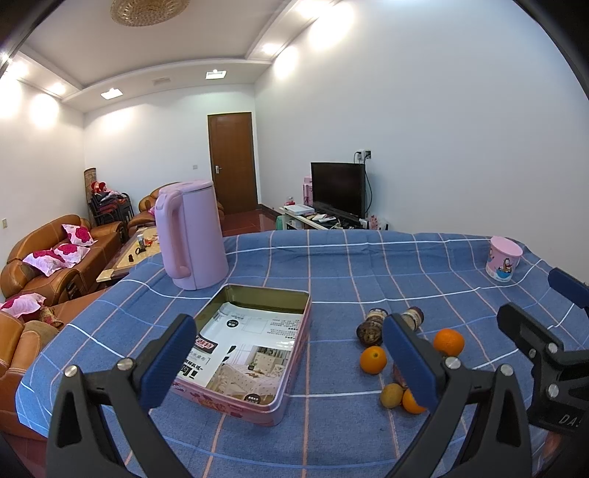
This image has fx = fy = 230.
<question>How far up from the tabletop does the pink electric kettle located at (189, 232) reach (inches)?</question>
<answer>8.0</answer>
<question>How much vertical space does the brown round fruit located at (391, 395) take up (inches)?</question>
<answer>0.9</answer>
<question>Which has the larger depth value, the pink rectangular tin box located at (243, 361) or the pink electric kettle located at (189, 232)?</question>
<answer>pink electric kettle</answer>
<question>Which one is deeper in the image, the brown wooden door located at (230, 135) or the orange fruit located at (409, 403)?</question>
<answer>brown wooden door</answer>
